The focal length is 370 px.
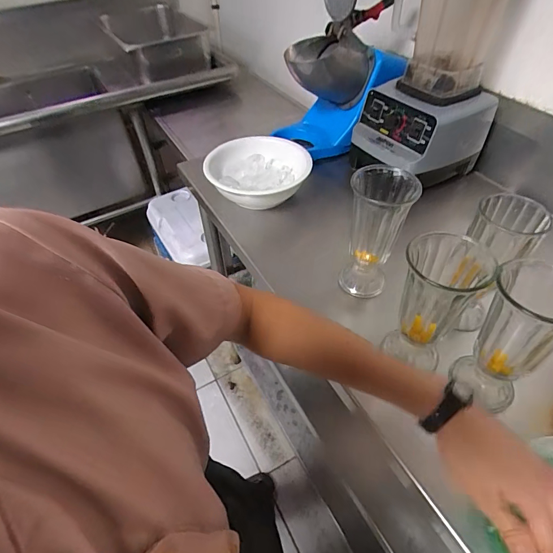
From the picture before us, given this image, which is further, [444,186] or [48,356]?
[444,186]

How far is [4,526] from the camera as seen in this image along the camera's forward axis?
0.454ft

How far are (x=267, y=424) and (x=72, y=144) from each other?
142.6cm

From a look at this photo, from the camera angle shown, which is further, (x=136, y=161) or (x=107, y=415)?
(x=136, y=161)

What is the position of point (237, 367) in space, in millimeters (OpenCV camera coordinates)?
(-159, 369, 1491)

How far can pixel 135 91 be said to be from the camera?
1382 millimetres

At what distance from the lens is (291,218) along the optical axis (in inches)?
29.55

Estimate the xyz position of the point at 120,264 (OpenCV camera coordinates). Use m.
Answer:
(-0.105, -0.008, 0.248)

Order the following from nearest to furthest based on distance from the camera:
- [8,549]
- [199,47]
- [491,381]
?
[8,549] → [491,381] → [199,47]

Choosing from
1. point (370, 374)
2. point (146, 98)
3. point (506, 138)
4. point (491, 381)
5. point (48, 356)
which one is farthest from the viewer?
point (146, 98)

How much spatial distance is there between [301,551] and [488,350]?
1020 millimetres

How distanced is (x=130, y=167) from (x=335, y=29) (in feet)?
3.567

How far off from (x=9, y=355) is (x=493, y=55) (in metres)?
0.873

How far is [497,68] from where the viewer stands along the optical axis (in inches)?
28.50

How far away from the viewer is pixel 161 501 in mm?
205

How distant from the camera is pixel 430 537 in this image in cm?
66.5

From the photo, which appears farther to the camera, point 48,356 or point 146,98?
point 146,98

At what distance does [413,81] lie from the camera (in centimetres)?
75.3

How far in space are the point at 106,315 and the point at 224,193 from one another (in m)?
0.509

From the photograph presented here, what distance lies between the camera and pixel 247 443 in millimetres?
1307

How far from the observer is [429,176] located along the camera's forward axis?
0.745 meters

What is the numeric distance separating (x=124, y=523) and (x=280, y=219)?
0.626 metres

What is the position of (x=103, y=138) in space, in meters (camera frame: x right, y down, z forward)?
(-0.724, -0.577, 1.540)
